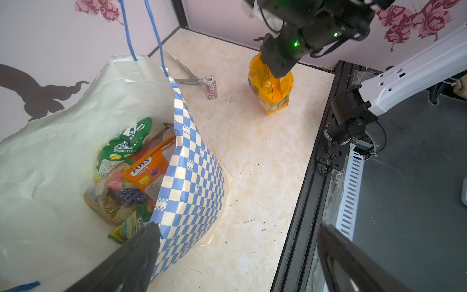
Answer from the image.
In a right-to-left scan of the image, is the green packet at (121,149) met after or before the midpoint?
after
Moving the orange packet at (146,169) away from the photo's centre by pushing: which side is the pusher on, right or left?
right
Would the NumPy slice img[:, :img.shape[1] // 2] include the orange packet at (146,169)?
yes
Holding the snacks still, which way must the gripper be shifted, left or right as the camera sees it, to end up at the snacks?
left
